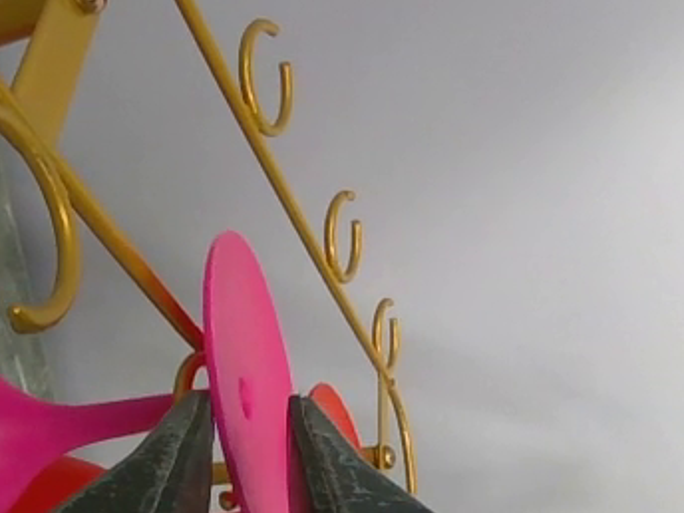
[request] Depth to the spot at pixel [10, 480], please.
Options: 12.1 inches | 6.6 inches
[reply] 6.6 inches
[request] What's the distance from my viewpoint to the spot at pixel [394, 76]?
Options: 41.0 inches | 24.4 inches
[reply] 24.4 inches
[request] Camera-to-spot at pixel [362, 102] range?
Options: 24.6 inches | 15.9 inches
[reply] 24.6 inches
